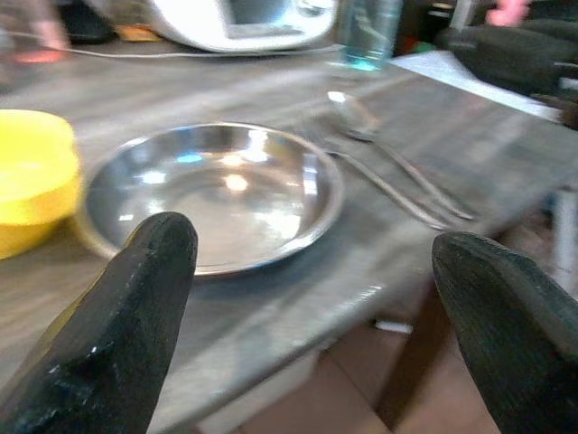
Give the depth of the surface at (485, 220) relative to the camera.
265 mm.

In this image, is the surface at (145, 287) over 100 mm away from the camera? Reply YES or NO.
NO.

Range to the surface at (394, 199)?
275 mm.

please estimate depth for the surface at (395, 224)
254 mm.

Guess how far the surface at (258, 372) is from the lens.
169 mm.

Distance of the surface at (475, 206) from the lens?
277 mm.

